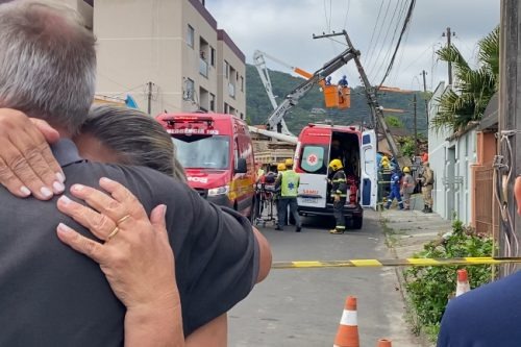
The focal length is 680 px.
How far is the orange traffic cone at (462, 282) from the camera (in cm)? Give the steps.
Edge pixels: (460, 268), (460, 294)
Physical size ≈ 22.8 cm
Size in the image = 294 − 268 = 26 px
Distance from the camera = focal length × physical size ÷ size in the image = 680 × 22.8 ÷ 26 = 596.3 cm
